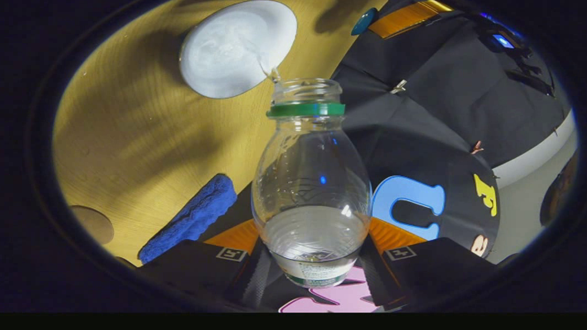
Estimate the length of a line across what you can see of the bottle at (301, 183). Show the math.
Real size ≈ 6.1 cm
Endpoints: (252, 183), (369, 183)
Apparent size = 369 - 252 = 117 px
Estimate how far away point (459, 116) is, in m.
0.551
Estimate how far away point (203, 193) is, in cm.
34.0
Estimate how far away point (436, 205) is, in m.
0.449
